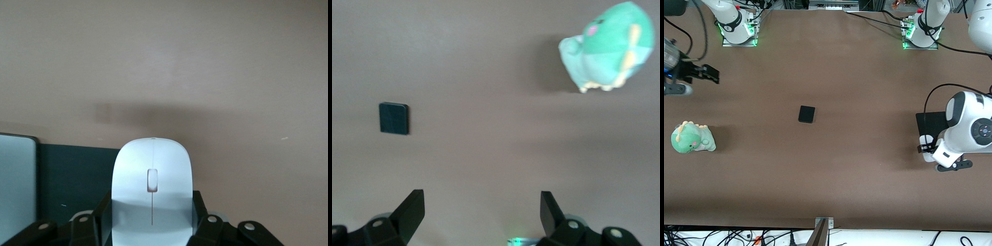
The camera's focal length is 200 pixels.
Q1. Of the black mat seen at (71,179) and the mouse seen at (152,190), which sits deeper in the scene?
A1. the black mat

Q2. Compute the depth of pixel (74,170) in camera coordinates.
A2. 297 millimetres

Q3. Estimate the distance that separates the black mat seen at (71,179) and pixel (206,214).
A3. 246 millimetres

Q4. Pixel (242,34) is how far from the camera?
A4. 262 millimetres

